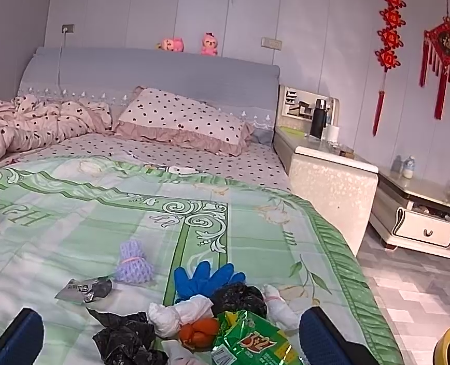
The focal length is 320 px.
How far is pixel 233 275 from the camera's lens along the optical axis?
525 millimetres

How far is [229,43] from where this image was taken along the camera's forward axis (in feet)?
7.730

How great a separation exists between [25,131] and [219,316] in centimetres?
127.7

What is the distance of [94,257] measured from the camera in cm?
51.1

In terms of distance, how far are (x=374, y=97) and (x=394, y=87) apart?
22.8cm

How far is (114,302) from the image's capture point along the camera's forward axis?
0.413 metres

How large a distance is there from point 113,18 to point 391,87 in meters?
2.380

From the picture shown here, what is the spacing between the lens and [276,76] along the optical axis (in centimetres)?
224.2

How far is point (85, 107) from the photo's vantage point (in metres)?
1.725

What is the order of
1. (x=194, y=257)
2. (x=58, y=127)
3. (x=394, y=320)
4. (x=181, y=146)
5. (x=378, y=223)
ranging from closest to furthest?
1. (x=194, y=257)
2. (x=394, y=320)
3. (x=58, y=127)
4. (x=181, y=146)
5. (x=378, y=223)

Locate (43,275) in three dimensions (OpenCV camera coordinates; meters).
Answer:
(-0.283, 0.144, 0.426)

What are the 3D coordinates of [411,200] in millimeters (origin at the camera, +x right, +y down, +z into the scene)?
(1318, 83, 1969)

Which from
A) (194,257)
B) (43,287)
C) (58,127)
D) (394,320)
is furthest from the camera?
(58,127)

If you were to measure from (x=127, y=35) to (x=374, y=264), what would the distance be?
2.476 meters

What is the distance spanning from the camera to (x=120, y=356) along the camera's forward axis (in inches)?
10.60

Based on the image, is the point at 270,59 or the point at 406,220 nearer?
the point at 406,220

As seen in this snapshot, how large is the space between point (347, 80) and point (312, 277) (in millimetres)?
2274

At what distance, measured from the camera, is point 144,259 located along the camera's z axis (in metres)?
0.473

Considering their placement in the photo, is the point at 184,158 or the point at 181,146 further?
the point at 181,146

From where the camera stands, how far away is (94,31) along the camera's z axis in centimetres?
233.5

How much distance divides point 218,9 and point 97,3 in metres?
1.014

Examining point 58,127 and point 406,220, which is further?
point 406,220

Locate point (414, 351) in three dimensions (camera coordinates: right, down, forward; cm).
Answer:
(86.1, 68.4, 106.2)
